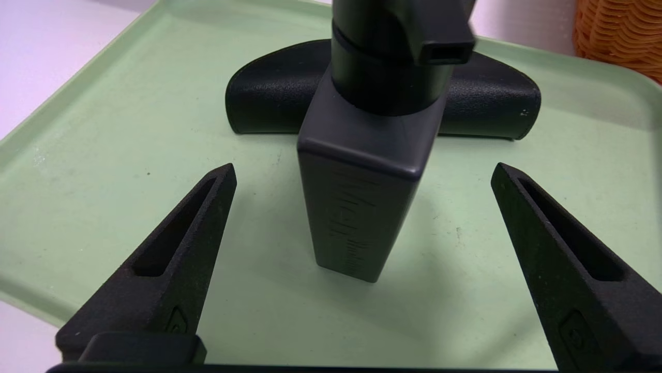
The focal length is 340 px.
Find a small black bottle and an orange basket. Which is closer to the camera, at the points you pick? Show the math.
Small black bottle: pixel (378, 94), depth ~ 8.0 cm
Orange basket: pixel (617, 35), depth ~ 21.1 cm
Comparison: 8.0 < 21.1
Closer: small black bottle
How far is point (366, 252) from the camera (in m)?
0.131
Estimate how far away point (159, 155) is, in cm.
20.9
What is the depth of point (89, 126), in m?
0.222
